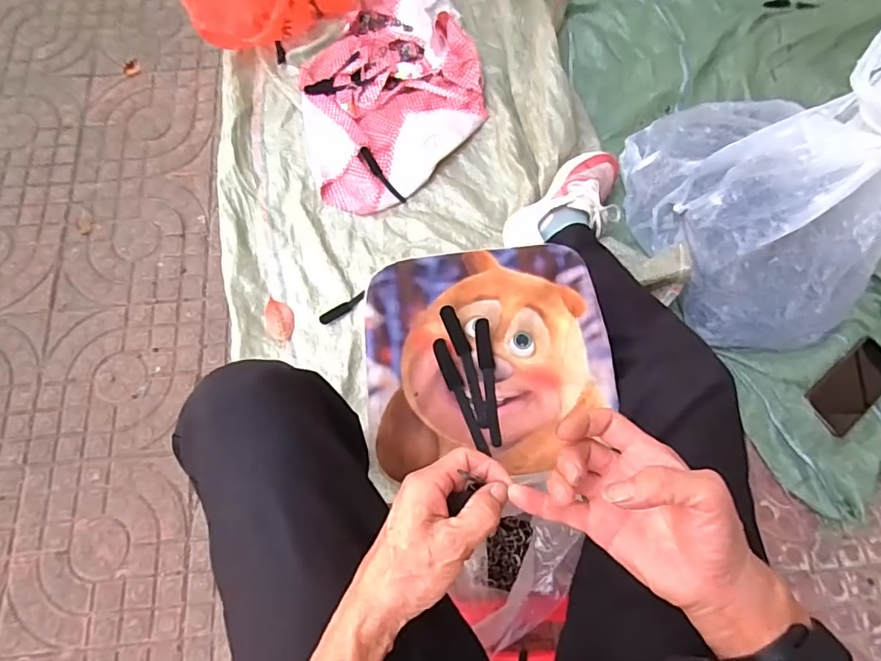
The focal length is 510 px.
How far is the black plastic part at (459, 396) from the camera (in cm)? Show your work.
Edges: (435, 340), (487, 455)
Actual span ≈ 12.9 cm
Span in the image = √((487 − 435)² + (455 − 340)²) = 126 px
Depth = focal length × actual span / span in the image = 510 × 12.9 / 126 = 52.2 cm
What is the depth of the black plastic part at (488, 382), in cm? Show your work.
Edges: (482, 318), (494, 447)
Actual span ≈ 13.5 cm
Span in the image = √((494 − 482)² + (447 − 318)²) = 130 px
Depth = focal length × actual span / span in the image = 510 × 13.5 / 130 = 53.0 cm
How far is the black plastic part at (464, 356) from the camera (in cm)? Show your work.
Edges: (447, 305), (485, 428)
Actual span ≈ 13.4 cm
Span in the image = √((485 − 447)² + (428 − 305)²) = 129 px
Depth = focal length × actual span / span in the image = 510 × 13.4 / 129 = 53.0 cm
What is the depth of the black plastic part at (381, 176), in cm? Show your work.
Edges: (360, 147), (401, 202)
Actual span ≈ 11.9 cm
Span in the image = √((401 − 360)² + (202 − 147)²) = 69 px
Depth = focal length × actual span / span in the image = 510 × 11.9 / 69 = 88.0 cm
